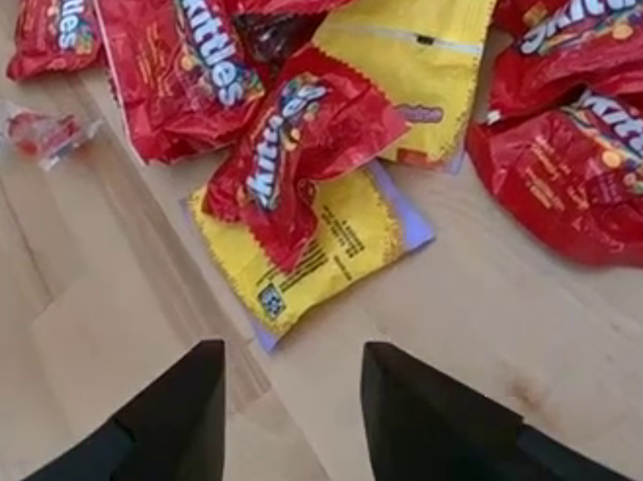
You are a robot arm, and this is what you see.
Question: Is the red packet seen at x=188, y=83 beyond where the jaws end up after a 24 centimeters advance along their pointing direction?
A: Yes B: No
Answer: B

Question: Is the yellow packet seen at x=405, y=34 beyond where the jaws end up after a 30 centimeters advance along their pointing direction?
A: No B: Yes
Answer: A

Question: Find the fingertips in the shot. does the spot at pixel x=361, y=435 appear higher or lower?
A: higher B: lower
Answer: B

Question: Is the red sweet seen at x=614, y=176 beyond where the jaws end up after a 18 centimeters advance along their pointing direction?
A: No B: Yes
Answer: A

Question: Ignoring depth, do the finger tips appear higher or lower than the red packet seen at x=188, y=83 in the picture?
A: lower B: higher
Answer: A

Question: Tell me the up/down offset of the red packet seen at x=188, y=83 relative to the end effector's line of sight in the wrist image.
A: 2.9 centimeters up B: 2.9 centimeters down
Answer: A

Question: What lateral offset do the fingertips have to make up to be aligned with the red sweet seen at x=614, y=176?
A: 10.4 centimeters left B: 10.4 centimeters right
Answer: B

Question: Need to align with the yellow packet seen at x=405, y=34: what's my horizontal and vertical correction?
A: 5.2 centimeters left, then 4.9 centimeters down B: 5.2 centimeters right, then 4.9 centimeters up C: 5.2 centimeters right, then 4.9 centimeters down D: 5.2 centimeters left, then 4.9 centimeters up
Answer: B

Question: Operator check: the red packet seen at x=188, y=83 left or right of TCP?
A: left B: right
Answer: A

